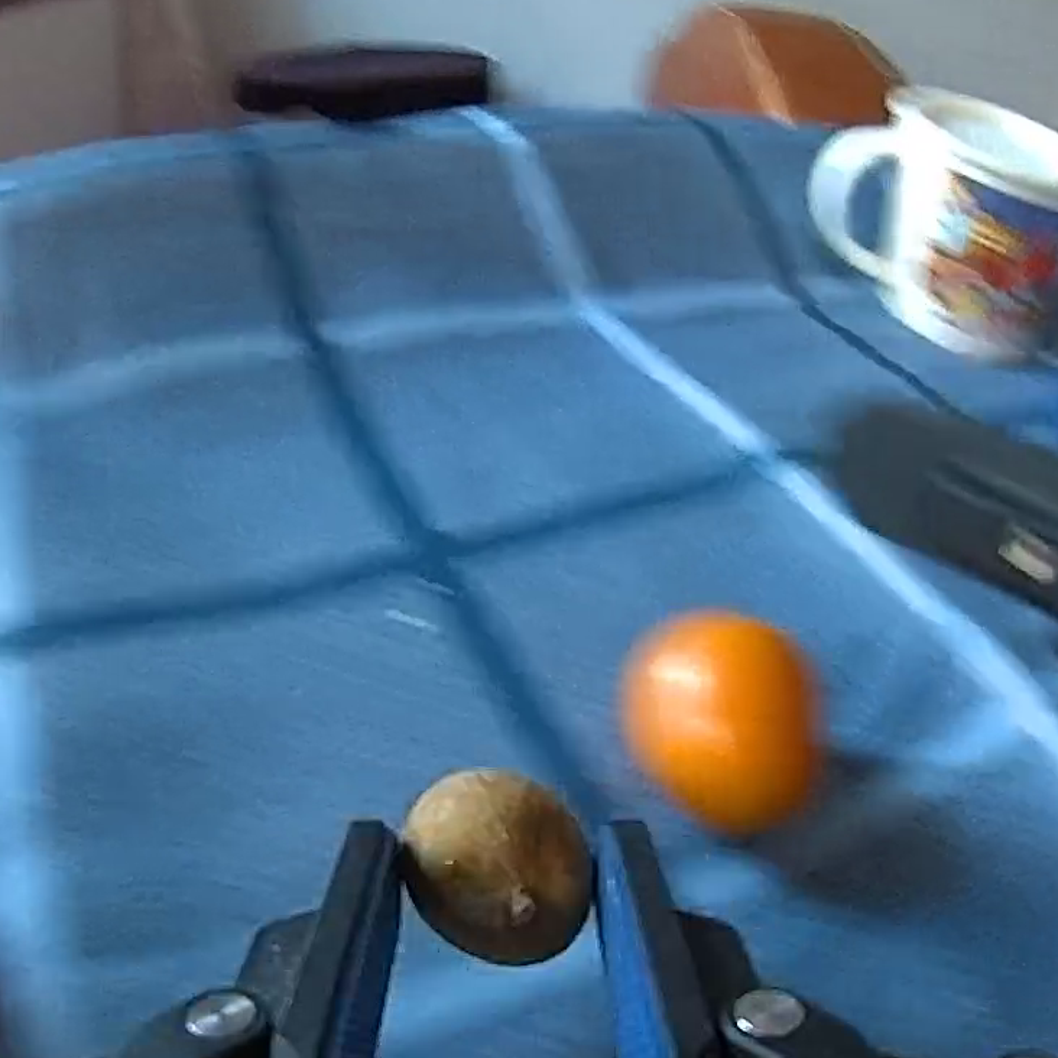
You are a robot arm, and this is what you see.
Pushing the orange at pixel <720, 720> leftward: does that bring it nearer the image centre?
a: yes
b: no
a
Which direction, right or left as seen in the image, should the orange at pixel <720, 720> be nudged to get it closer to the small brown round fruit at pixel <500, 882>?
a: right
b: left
b
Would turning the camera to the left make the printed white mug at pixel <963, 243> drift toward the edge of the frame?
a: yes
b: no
a
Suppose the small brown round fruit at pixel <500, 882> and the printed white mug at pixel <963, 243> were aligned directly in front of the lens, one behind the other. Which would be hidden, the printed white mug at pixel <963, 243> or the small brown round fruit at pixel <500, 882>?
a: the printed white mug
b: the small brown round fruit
a
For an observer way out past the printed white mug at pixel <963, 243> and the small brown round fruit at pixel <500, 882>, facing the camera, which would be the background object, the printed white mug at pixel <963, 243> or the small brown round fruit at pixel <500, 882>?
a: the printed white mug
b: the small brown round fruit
b
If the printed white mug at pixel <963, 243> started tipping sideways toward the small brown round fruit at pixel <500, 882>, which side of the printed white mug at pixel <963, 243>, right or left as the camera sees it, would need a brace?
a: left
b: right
a
